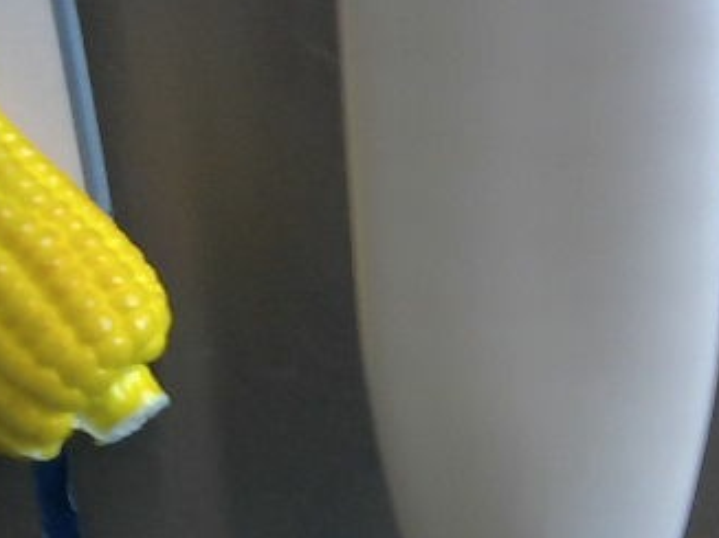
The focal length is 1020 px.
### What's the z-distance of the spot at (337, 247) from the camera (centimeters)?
around 25.5 cm

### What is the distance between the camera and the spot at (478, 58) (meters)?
around 0.120 m

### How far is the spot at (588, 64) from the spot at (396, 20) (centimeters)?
around 2.4 cm

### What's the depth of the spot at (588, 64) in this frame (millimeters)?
around 119 mm

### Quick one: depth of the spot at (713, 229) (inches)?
around 5.4 in

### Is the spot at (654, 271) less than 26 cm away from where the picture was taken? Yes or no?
yes

